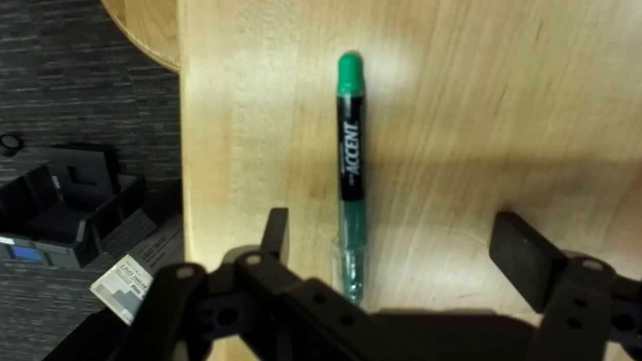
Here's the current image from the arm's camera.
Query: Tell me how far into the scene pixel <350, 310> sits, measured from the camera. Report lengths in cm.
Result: About 8.6 centimetres.
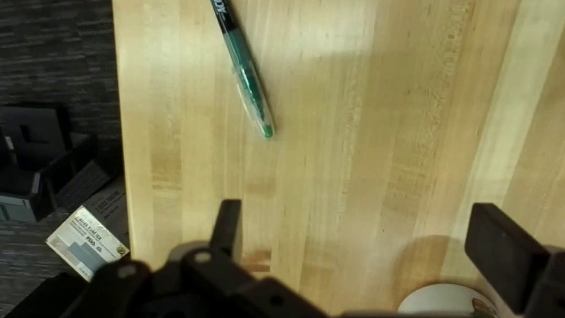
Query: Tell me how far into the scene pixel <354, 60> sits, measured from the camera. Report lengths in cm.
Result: About 27.1 centimetres.
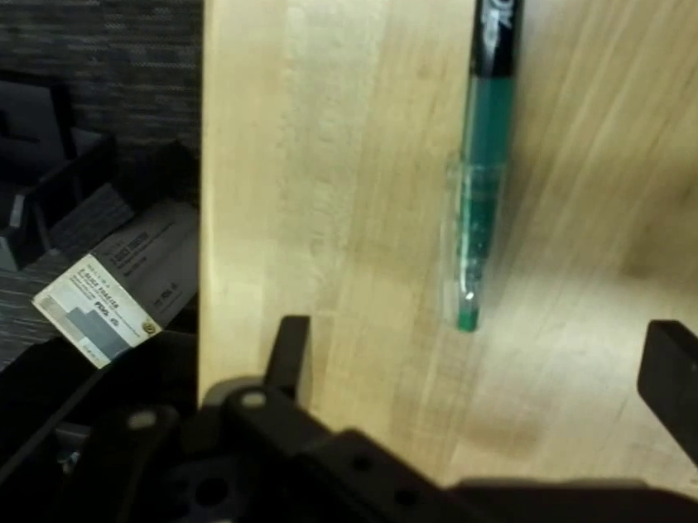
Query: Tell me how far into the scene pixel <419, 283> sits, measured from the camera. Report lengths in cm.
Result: About 19.7 centimetres.
